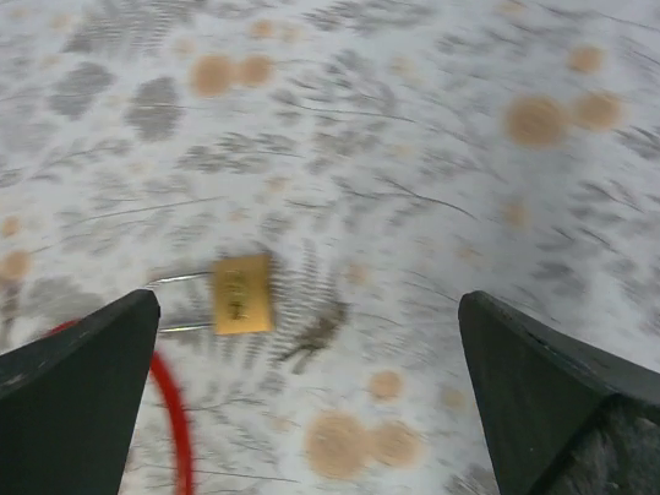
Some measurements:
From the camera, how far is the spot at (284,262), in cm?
40.4 centimeters.
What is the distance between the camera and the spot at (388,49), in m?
0.409 meters.
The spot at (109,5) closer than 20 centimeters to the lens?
No.
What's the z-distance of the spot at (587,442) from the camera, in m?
0.084 meters.
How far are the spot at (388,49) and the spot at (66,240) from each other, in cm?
32.1 centimeters.
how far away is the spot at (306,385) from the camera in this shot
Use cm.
38.4 centimeters.
